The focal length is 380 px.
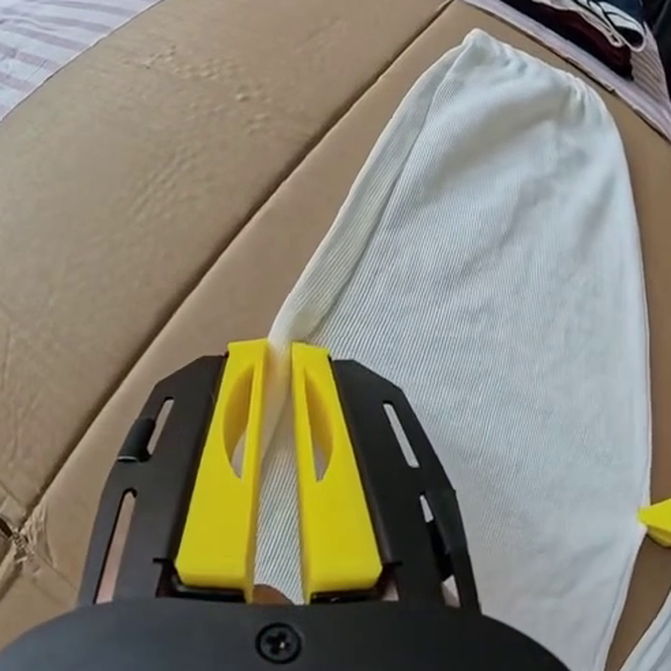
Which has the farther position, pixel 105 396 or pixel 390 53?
pixel 390 53

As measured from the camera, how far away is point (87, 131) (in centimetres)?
27.1

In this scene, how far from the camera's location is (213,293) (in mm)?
249

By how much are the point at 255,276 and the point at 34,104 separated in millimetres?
324

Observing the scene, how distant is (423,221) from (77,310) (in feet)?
0.865

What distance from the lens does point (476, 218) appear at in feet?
0.971

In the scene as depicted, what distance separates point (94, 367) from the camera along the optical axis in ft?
0.725

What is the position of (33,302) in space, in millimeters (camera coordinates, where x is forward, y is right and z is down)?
(224, -220, -27)

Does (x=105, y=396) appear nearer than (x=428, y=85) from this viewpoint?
Yes

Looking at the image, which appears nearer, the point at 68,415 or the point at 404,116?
the point at 68,415

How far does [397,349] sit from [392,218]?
99 mm

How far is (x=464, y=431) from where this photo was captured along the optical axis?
9.74 inches

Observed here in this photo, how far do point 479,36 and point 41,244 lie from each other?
50.2 centimetres

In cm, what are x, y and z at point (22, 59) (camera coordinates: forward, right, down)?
(32.6, -40.6, -39.3)

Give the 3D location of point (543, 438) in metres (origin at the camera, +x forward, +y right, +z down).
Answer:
(0.257, 0.154, 0.072)

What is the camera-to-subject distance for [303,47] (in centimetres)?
33.9

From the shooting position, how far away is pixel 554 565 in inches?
9.14

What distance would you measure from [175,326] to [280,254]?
88 mm

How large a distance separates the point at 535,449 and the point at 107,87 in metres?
0.491

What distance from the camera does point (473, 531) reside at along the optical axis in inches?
9.08

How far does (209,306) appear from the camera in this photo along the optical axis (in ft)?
0.807
